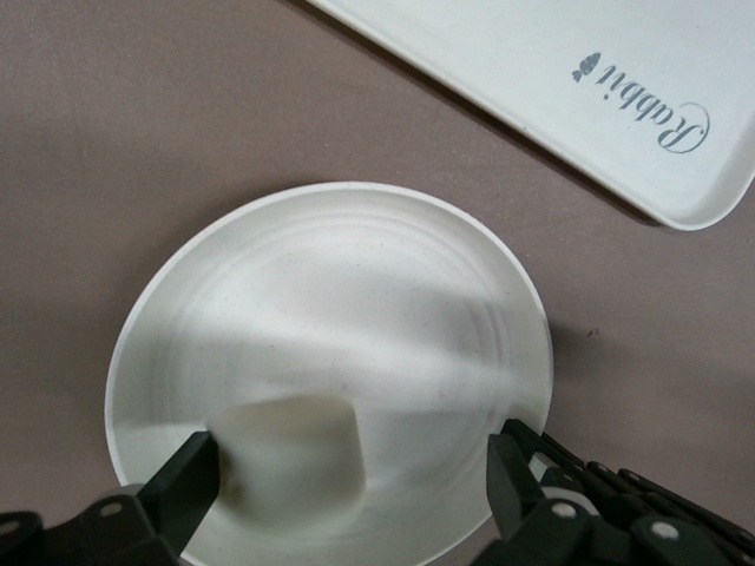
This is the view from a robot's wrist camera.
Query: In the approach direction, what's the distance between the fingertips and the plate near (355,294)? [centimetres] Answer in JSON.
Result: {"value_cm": 4.9}
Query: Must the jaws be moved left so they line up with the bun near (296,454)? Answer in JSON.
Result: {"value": true}
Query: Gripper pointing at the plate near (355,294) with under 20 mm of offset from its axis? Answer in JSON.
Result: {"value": false}
